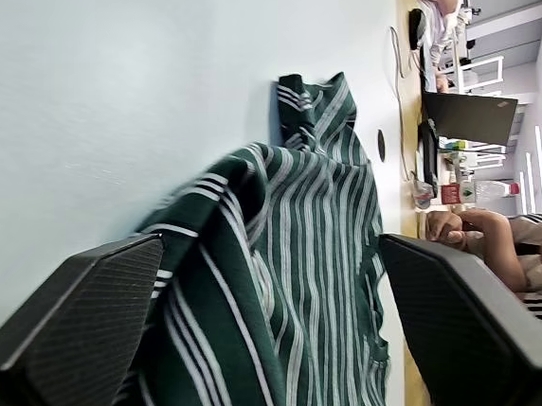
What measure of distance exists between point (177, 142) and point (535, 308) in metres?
1.007

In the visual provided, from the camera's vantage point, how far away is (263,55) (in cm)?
21.2

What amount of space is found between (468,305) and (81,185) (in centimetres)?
12.5

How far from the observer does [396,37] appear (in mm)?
601

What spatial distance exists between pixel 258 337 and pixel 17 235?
9.2 centimetres

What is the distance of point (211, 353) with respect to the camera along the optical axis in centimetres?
10.8

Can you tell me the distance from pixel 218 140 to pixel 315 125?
0.085 metres

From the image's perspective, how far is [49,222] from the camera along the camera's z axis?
0.101m

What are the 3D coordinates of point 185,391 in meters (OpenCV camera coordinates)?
(-0.032, 0.069, 0.102)

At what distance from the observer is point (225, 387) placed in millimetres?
108

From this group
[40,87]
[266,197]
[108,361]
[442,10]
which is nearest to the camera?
[108,361]

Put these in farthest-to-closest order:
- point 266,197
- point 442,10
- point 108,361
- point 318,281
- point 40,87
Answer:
point 442,10 > point 318,281 > point 266,197 > point 40,87 > point 108,361

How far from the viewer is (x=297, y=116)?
21.1 centimetres

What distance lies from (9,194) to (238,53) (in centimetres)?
14.7

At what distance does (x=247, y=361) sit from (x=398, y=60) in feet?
2.192

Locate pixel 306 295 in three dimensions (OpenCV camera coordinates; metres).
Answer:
(0.026, 0.068, 0.205)

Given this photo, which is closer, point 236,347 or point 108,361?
point 108,361

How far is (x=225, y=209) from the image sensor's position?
4.98 inches

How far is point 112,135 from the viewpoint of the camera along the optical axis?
120 mm

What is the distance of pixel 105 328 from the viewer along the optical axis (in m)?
0.066

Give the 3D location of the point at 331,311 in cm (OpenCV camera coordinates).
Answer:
(5.0, 9.1, 23.4)

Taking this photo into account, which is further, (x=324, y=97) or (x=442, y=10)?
(x=442, y=10)

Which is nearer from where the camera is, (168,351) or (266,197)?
(168,351)
